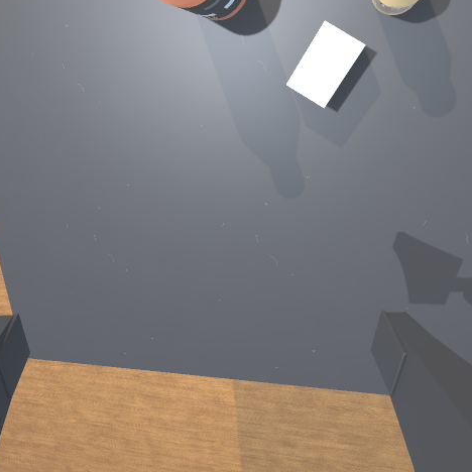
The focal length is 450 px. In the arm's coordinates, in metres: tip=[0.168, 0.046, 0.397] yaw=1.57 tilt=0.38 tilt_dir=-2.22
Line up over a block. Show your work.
Block: pixel (325, 64)
Where the gripper would land: (311, 137)
Offset right in the picture ≈ 0.011 m
Offset up in the picture ≈ 0.074 m
Picture right, in the arm's axes = (cos(yaw), sin(yaw)) = (cos(1.57), sin(1.57)) = (0.001, 1.000)
Picture up, in the arm's axes = (-sin(yaw), cos(yaw)) = (-1.000, 0.001)
Move = offset right * picture right + offset up * picture up = 0.011 * (0.001, 1.000) + 0.074 * (-1.000, 0.001) = (-0.074, 0.011) m
New position = tip + move = (0.168, 0.046) + (-0.074, 0.011) = (0.094, 0.057) m
Distance to move = sqrt((-0.074)^2 + 0.011^2) = 0.075 m
Lined up before the move (within 0.02 m)? 0.075 >= 0.02, so no
